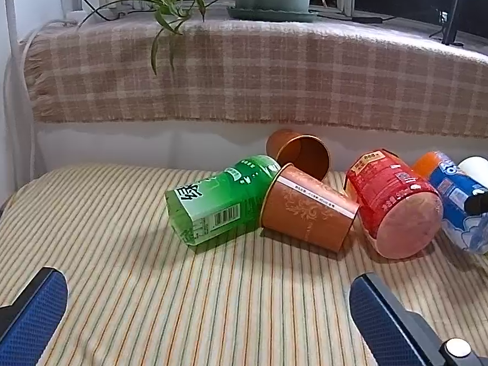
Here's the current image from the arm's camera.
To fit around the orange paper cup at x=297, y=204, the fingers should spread 57 millimeters.
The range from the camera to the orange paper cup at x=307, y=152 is 402 millimeters.
